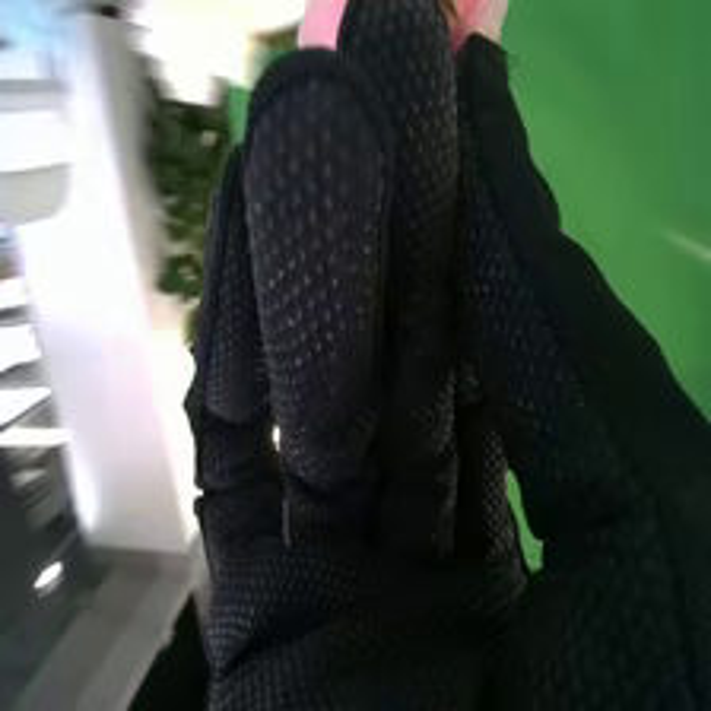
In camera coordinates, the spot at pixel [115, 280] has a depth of 108.7 inches.
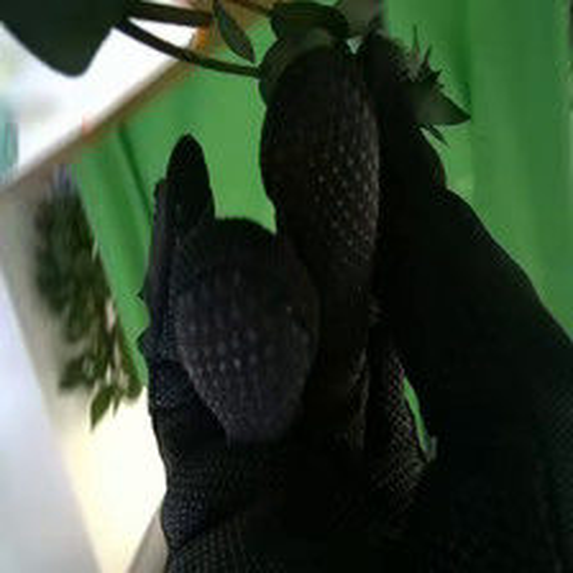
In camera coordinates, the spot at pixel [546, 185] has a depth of 44.4 inches.
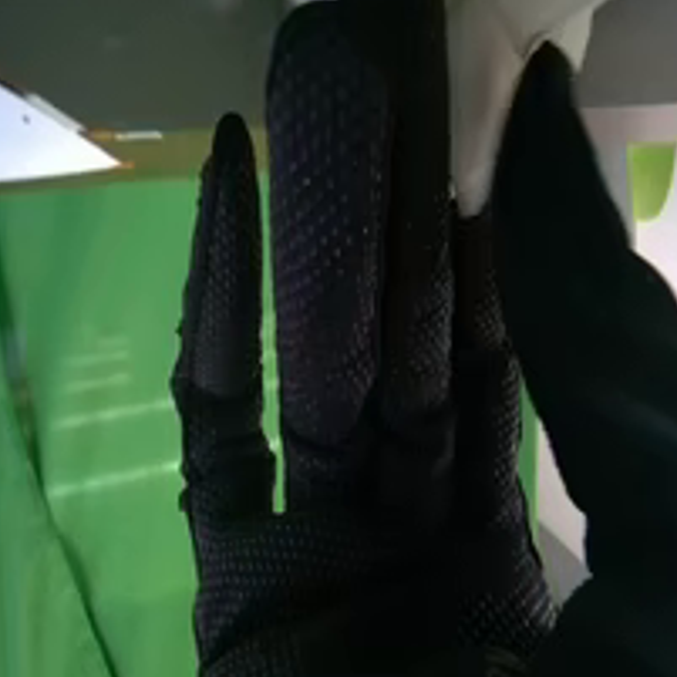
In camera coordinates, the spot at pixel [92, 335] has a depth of 44.6 inches.
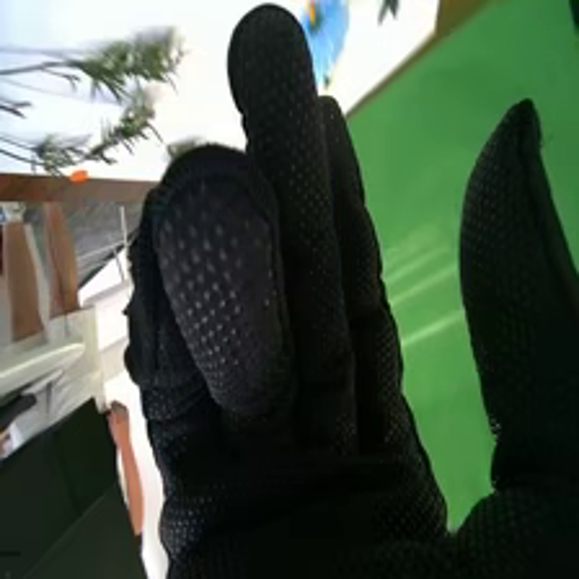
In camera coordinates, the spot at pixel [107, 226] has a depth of 95.6 inches.
